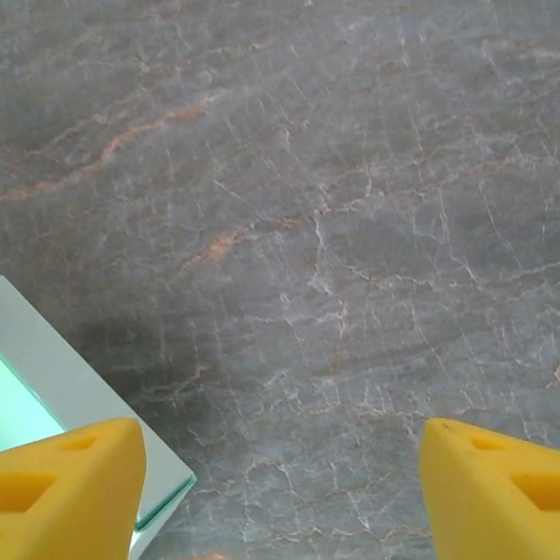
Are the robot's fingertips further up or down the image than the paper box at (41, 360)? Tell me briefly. In the image, the robot's fingertips appear further down.
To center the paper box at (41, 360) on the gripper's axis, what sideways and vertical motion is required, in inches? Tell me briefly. Move 4.3 inches to the left and 2.6 inches down.
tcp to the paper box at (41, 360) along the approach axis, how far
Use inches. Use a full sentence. In the gripper's forward direction, the gap from the tips to the paper box at (41, 360) measures 4.2 inches.
